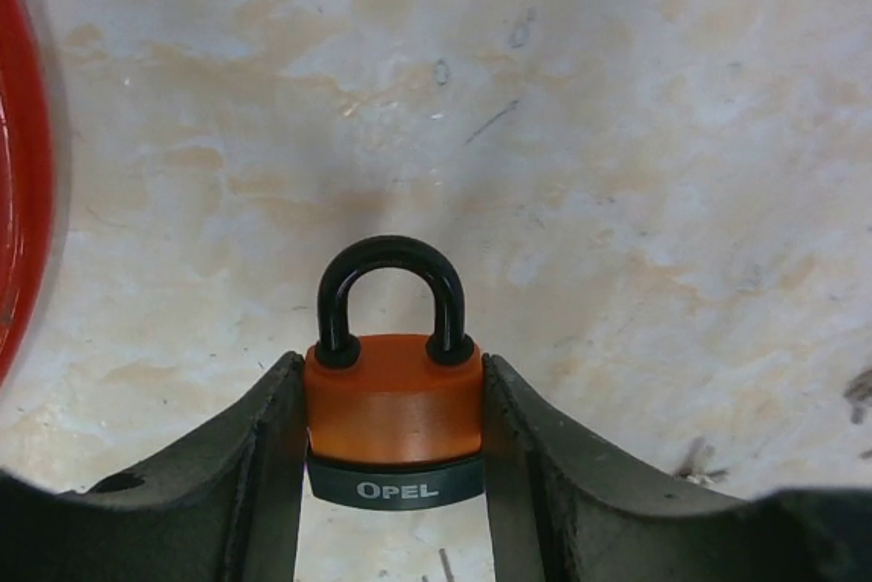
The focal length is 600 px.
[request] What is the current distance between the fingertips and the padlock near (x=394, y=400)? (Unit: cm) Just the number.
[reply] 2.2
